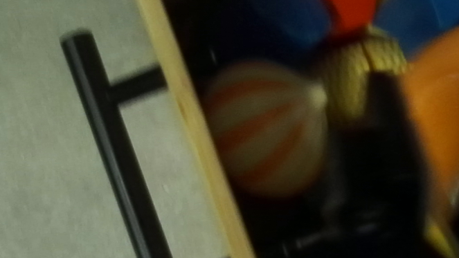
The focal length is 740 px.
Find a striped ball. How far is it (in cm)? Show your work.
Location: (261, 101)
Edge pixels: (258, 61), (274, 197)
Size in pixels = √((274 - 258)² + (197 - 61)²) = 137 px
Real size ≈ 5.2 cm
Distance from the camera = focal length × real size / size in pixels = 740 × 5.2 / 137 = 28.1 cm
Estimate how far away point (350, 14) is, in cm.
30.6
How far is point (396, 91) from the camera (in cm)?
14.0
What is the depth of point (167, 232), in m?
0.349
